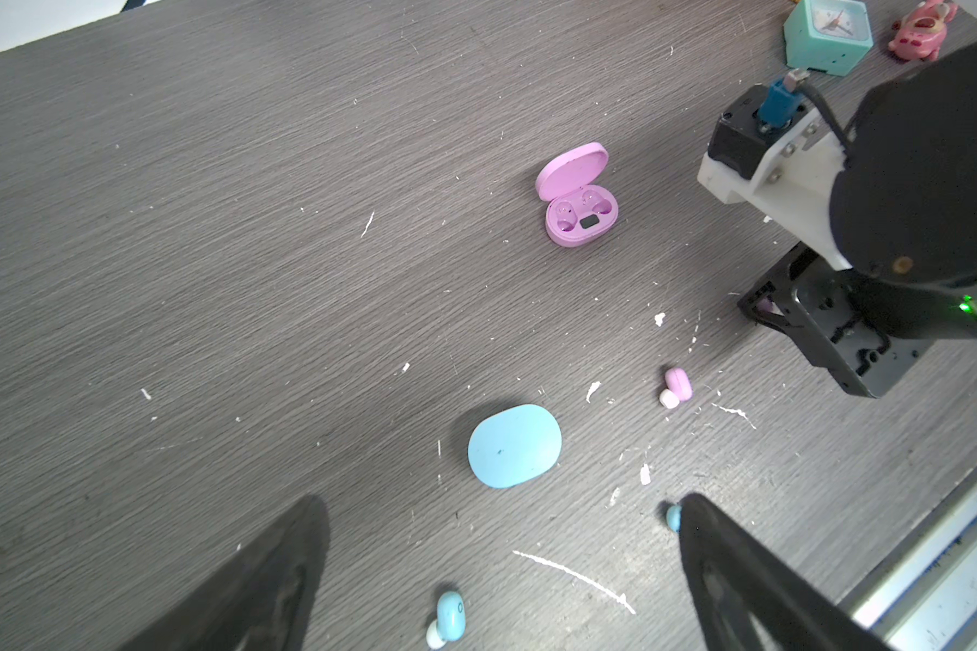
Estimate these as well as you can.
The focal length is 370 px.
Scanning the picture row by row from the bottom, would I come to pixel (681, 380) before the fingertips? No
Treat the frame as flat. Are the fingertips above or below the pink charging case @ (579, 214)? Below
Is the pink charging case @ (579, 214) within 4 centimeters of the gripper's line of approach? No
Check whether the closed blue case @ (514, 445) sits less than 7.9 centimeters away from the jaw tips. No
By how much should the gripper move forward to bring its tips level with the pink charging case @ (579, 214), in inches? About 8.7 inches
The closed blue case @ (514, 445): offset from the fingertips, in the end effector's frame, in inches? Right: 0.4 inches; down: 3.1 inches; forward: 4.0 inches
